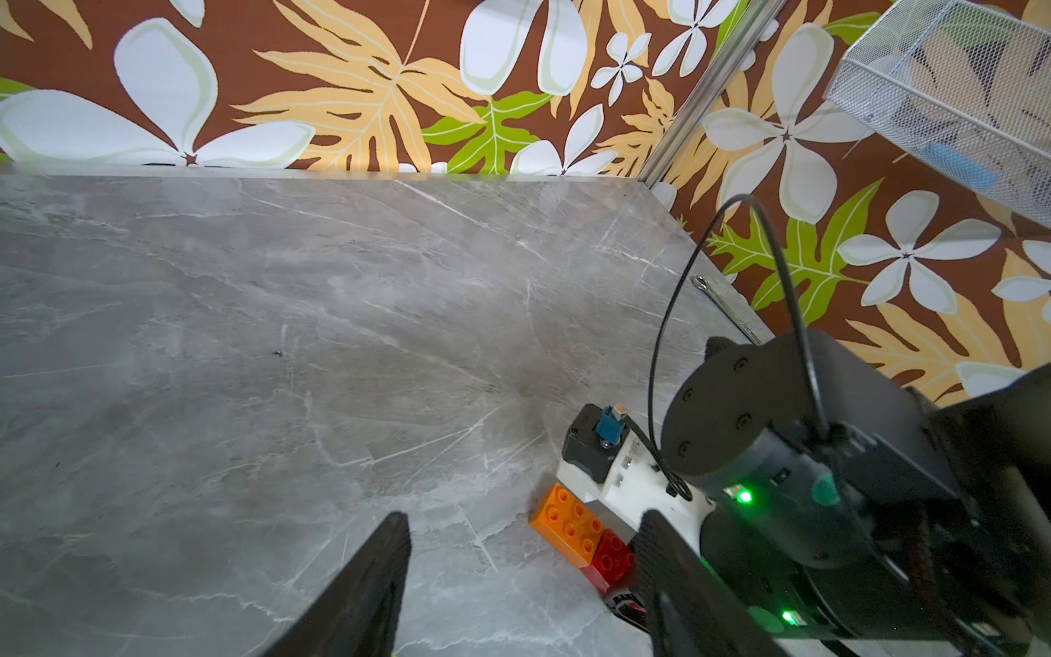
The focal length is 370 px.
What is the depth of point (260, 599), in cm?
20.6
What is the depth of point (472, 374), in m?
0.34
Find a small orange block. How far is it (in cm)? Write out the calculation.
Position in the image: (564, 521)
Edges: (543, 502), (594, 550)
Size in the image = sqrt((594 - 543)^2 + (550 - 502)^2) = 70 px
True size ≈ 4.9 cm
Distance from the camera = focal length * true size / size in the image = 370 * 4.9 / 70 = 25.9 cm
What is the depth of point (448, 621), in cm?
23.2
